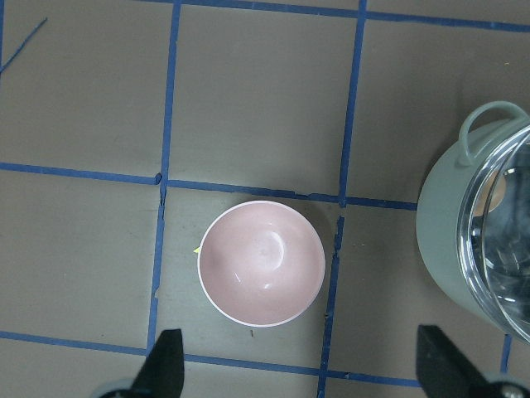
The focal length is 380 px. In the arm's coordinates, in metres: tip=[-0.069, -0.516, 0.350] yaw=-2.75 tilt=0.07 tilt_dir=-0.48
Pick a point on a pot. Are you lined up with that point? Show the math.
Pot: at (474, 203)
Where the gripper would land: (288, 231)
Offset right in the image ~ 0.181 m
Offset up in the image ~ 0.040 m
Image right, in the arm's axes = (cos(yaw), sin(yaw)) = (cos(-2.75), sin(-2.75)) = (-0.924, -0.382)
Image up, in the arm's axes = (-sin(yaw), cos(yaw)) = (0.382, -0.924)
Move = offset right * image right + offset up * image up = 0.181 * (-0.924, -0.382) + 0.040 * (0.382, -0.924) = (-0.152, -0.106) m
New position = tip + move = (-0.069, -0.516) + (-0.152, -0.106) = (-0.221, -0.622) m
Length of the move = sqrt((-0.152)**2 + (-0.106)**2) = 0.185 m
Lined up (within 0.02 m)? 0.185 >= 0.02, so no
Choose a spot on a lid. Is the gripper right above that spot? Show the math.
Lid: at (499, 231)
Where the gripper would land: (288, 231)
Offset right in the image ~ 0.255 m
Offset up in the image ~ -0.001 m
Image right, in the arm's axes = (cos(yaw), sin(yaw)) = (cos(-2.75), sin(-2.75)) = (-0.924, -0.382)
Image up, in the arm's axes = (-sin(yaw), cos(yaw)) = (0.382, -0.924)
Move = offset right * image right + offset up * image up = 0.255 * (-0.924, -0.382) + (-0.001) * (0.382, -0.924) = (-0.236, -0.096) m
New position = tip + move = (-0.069, -0.516) + (-0.236, -0.096) = (-0.305, -0.612) m
Length of the move = sqrt((-0.236)**2 + (-0.096)**2) = 0.255 m
Lined up (within 0.02 m)? 0.255 >= 0.02, so no
